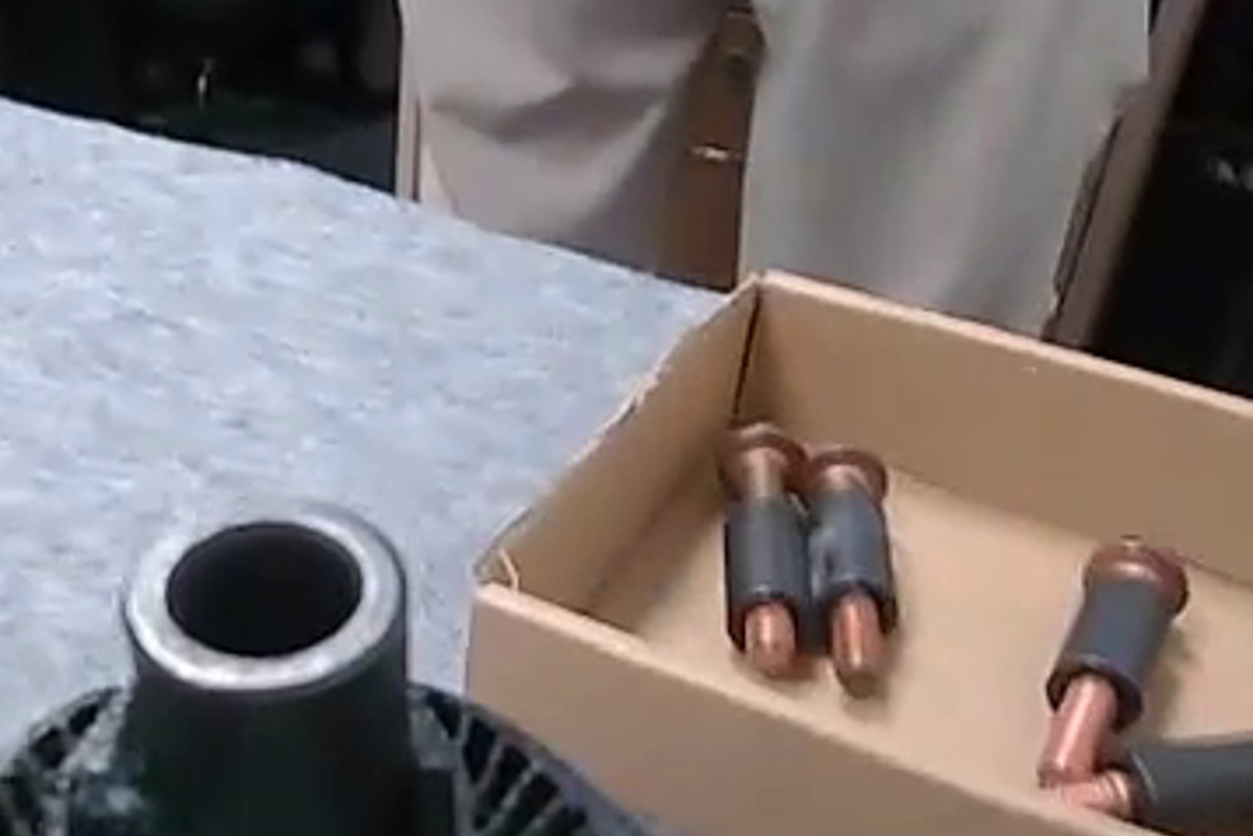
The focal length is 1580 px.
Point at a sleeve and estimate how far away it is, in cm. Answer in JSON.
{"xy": [267, 690], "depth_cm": 10.4}
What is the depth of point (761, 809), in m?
0.27
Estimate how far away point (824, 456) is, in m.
0.36
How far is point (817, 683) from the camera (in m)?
0.32
